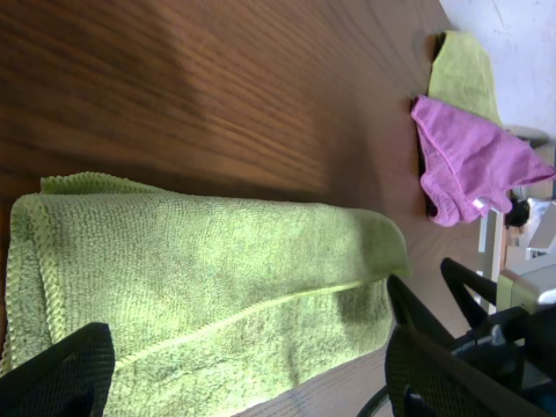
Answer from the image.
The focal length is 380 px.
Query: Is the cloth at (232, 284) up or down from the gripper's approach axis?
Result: down
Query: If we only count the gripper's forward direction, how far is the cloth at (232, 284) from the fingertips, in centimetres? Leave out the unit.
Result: 8.6
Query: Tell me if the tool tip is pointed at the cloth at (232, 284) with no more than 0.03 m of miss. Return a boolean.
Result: False
